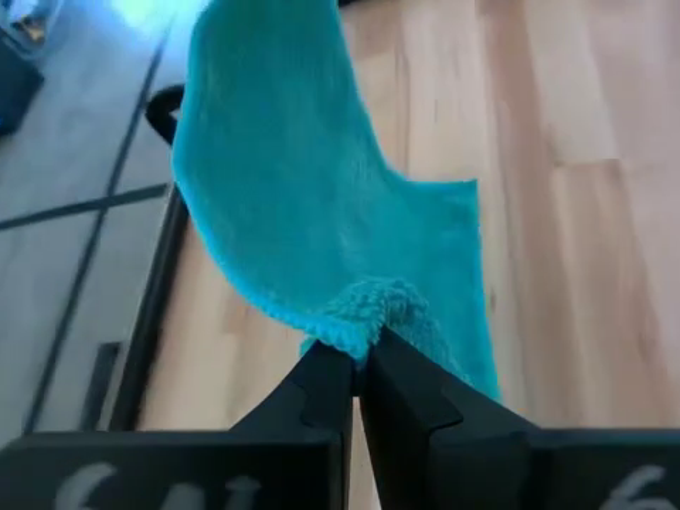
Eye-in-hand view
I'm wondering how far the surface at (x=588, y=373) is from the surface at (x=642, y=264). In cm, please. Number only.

8.1

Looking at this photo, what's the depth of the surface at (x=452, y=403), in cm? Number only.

6.6

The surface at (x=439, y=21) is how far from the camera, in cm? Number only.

48.4

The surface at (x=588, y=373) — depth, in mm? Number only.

290

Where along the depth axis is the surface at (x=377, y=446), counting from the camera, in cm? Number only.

8.5

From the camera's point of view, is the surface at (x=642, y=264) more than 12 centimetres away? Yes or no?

yes

